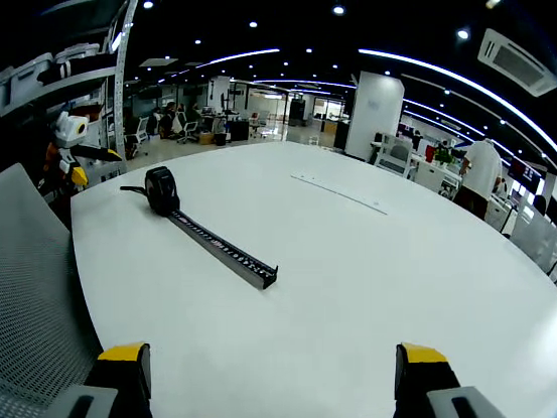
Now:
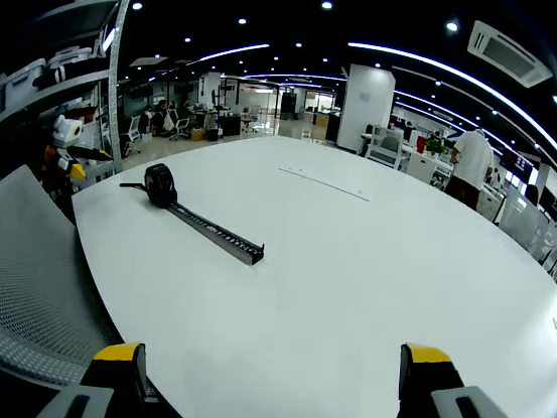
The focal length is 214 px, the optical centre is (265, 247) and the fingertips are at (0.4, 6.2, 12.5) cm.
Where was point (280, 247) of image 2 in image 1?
[292, 263]
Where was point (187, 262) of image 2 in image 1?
[188, 282]
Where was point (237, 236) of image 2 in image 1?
[246, 254]
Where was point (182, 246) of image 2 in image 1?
[183, 262]
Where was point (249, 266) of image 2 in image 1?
[260, 291]
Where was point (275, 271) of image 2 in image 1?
[287, 293]
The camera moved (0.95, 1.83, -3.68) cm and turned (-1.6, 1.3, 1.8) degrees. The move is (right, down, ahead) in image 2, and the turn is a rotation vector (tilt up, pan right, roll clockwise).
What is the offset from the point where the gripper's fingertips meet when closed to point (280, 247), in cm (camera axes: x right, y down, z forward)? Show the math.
Match in image 1: (292, 263)
Lens distortion: small
With the camera's turn undone = (292, 263) rotated by (1.6, -1.3, -1.8) degrees = (287, 256)
Disparity in y = 256 - 247 = 9 px, too small to triangulate
Depth ~ 34.3 cm
Right of the camera = (x - centre x) * depth / focal length = (280 - 265) * 34.3 / 214 = 2.4 cm
Down from the camera = (y - centre y) * depth / focal length = (247 - 247) * 34.3 / 214 = 0.0 cm
From the fingertips = (right, down, depth) - fingertips = (2.4, 0.0, 34.3) - (0.4, 6.2, 12.5) = (2.0, -6.2, 21.8) cm
Would closing now pinch that exact spot? no
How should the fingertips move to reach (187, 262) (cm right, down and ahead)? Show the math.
Match in image 1: (188, 282)
Lens distortion: small
With the camera's turn undone = (188, 282) rotated by (1.6, -1.3, -1.8) degrees = (184, 279)
Disparity in y = 279 - 262 = 17 px
Pixels from centre = 279 - 247 = 32 px
Depth = (focal length * move down - pixels from centre * move ahead) / disparity = (214 * 1.83 - 32 * (-3.68)) / 17 = (391.62 - (-117.76)) / 17 = 509.38 / 17 = 30.0 cm
Right of the camera ~ -11.4 cm
Down from the camera ~ 2.2 cm
From the fingertips = (right, down, depth) - fingertips = (-11.4, 2.2, 30.0) - (0.4, 6.2, 12.5) = (-11.8, -4.0, 17.5) cm
Would closing now pinch that exact spot? no
